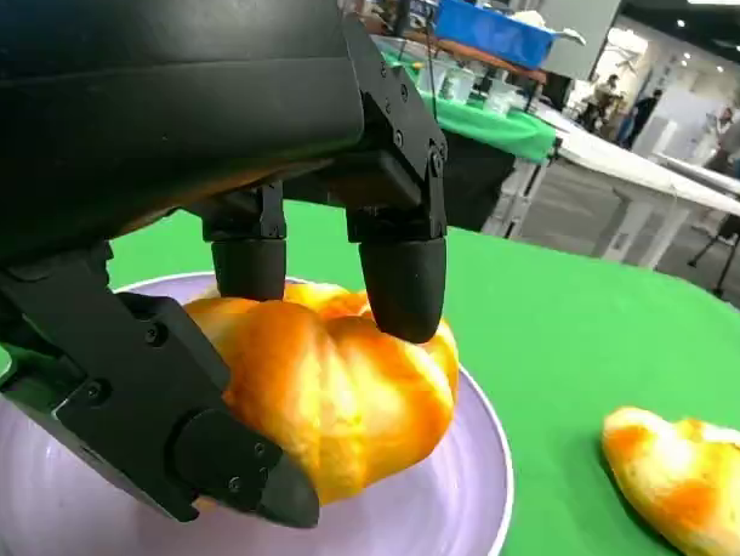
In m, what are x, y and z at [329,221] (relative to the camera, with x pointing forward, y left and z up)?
(0.443, 0.037, 0.052)

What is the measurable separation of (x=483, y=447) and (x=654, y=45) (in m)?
6.28

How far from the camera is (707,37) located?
5024 mm

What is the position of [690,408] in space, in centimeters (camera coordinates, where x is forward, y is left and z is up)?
(32.4, -22.0, -9.0)

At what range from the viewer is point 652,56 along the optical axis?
5152 millimetres

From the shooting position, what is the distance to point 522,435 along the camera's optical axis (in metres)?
0.25

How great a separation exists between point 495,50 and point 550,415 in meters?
0.89

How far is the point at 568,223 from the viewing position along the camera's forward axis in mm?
3655

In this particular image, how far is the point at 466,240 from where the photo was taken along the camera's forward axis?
1.643 feet

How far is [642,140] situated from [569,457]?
556.5cm

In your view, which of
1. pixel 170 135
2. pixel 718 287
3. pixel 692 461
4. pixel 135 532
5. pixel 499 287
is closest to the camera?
pixel 170 135

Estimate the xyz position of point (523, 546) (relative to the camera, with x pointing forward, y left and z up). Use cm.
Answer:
(19.1, -6.2, -10.9)

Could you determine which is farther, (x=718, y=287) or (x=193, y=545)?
(x=718, y=287)

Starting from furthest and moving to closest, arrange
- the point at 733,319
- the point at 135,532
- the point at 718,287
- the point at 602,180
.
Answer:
the point at 718,287 → the point at 602,180 → the point at 733,319 → the point at 135,532

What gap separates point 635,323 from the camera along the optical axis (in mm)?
431

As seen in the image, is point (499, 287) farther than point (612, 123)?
No

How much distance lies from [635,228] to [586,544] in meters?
1.17

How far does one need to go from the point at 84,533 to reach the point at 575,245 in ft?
11.08

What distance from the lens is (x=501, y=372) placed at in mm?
300

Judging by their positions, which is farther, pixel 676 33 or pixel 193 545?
pixel 676 33

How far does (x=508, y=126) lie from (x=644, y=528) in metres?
0.83

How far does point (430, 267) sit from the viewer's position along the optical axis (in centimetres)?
13.3

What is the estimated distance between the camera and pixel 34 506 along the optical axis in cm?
14.3
